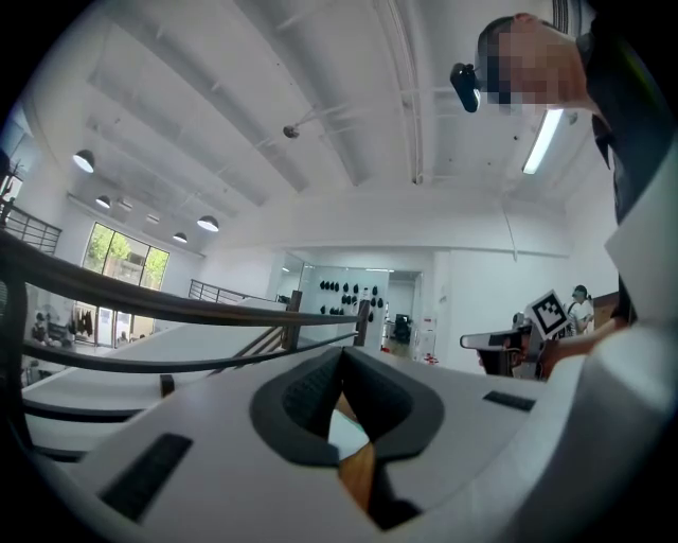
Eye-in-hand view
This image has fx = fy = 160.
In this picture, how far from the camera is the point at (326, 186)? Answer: Approximately 350.6 cm.
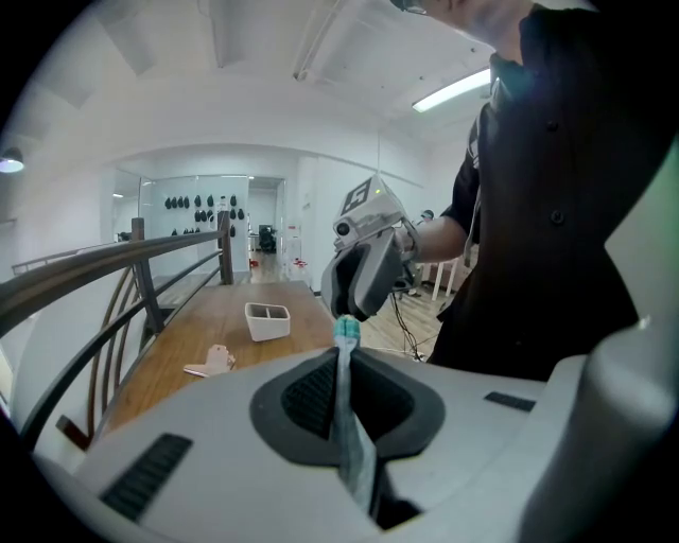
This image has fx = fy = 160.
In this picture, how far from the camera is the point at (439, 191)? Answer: Approximately 282.0 cm.
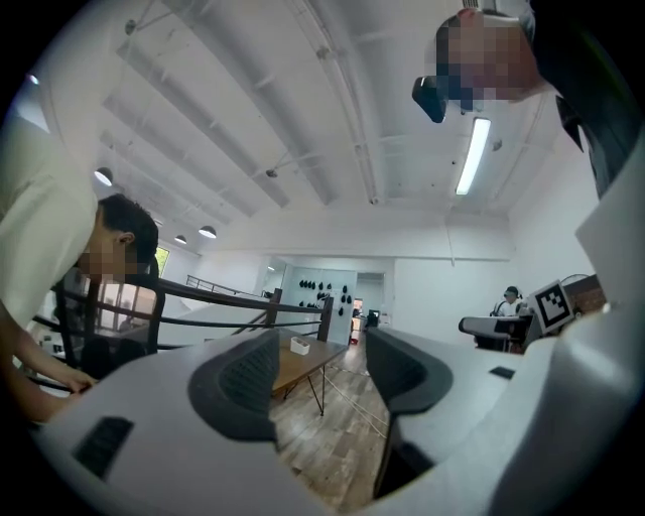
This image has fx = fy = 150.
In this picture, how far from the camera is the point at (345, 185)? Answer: Approximately 332.0 cm.
